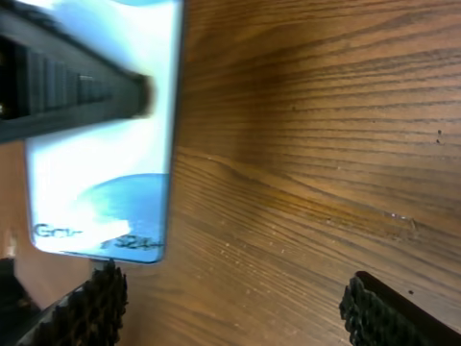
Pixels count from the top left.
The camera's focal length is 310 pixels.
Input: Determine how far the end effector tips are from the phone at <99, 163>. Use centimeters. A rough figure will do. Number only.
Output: 11
